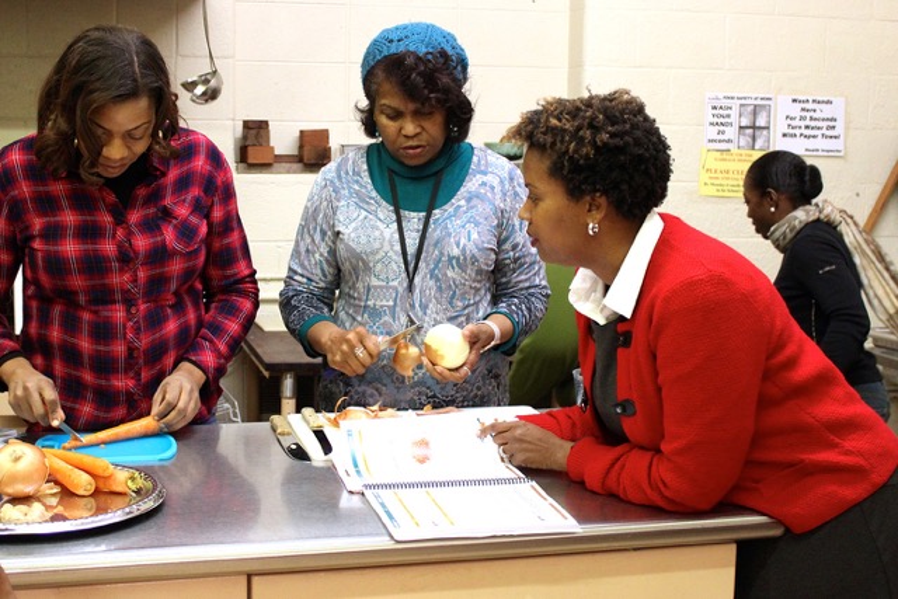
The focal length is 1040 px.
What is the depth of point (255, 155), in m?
3.812
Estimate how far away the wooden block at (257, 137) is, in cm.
382.0
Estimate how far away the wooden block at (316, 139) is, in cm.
387.5
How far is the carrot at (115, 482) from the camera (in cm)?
160.8
